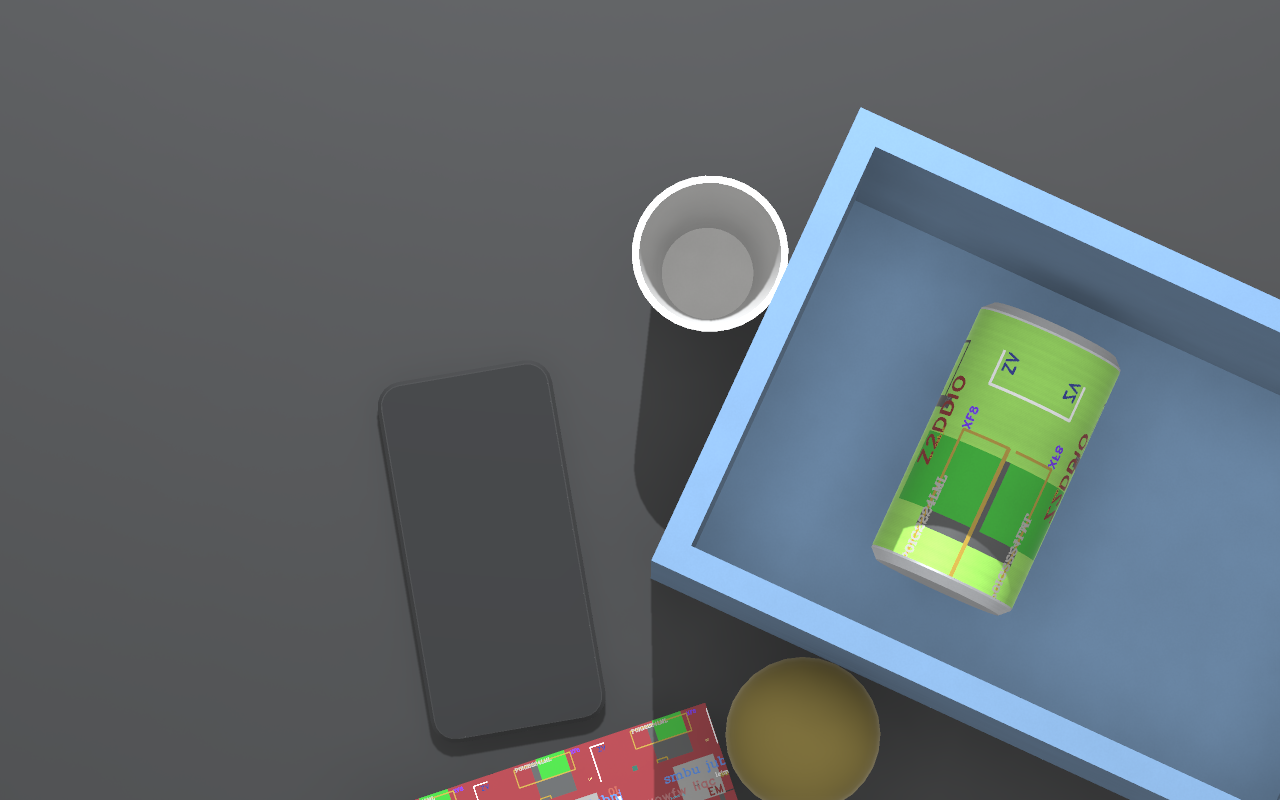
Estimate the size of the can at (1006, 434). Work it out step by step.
Physical size: about 12.4 cm
Edges: (936, 589), (1057, 325)
Size in pixels = sqrt((1057 - 936)^2 + (589 - 325)^2) = 290 px
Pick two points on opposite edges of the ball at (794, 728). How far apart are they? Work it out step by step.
Physical size: about 6.5 cm
Edges: (726, 728), (879, 728)
Size in pixels = 879 - 726 = 153 px
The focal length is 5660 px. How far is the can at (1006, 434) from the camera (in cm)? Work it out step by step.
Distance = focal length * physical size / size in pixels = 5660 * 12.4 / 290 = 242.0 cm
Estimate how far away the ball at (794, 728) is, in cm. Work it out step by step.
Distance = focal length * physical size / size in pixels = 5660 * 6.5 / 153 = 240.5 cm
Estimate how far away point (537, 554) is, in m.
2.467
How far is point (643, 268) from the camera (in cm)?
239.6
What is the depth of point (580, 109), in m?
2.488
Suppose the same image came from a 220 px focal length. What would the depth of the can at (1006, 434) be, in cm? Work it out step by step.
Distance = focal length * physical size / size in pixels = 220 * 12.4 / 290 = 9.4 cm
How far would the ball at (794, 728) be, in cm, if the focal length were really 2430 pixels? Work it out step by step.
Distance = focal length * physical size / size in pixels = 2430 * 6.5 / 153 = 103.2 cm
